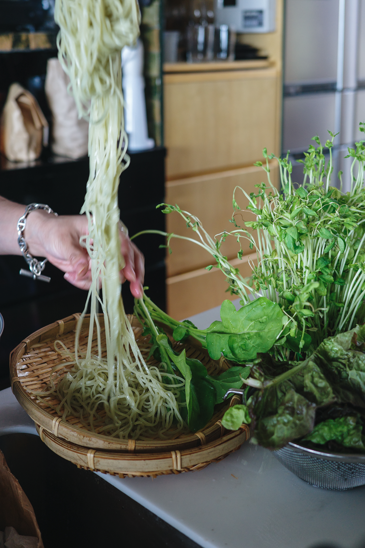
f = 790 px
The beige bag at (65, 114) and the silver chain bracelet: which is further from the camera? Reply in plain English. The more distant is the beige bag.
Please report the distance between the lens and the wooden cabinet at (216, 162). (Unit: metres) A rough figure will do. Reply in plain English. Its depth is about 2.0 meters.
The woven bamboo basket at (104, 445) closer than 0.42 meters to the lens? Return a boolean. False
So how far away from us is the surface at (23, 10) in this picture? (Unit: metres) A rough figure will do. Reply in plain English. 1.6 meters.
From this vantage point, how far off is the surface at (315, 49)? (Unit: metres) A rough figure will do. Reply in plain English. It's roughly 2.1 meters from the lens.
